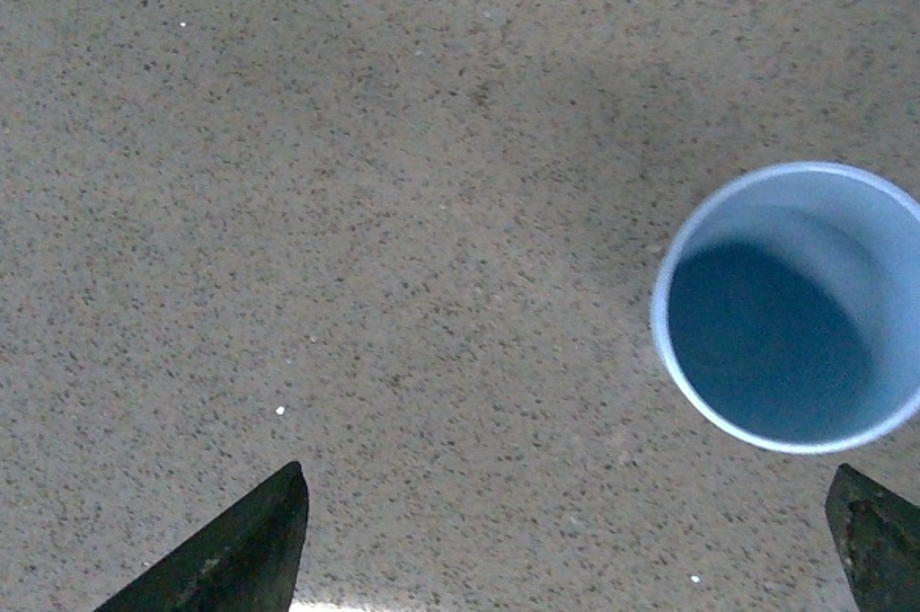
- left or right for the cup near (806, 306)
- Right.
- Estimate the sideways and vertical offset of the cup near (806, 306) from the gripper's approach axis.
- 115 millimetres right, then 41 millimetres down.
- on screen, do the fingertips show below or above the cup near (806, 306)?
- Below.
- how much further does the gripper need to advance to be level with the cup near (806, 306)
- 151 millimetres.
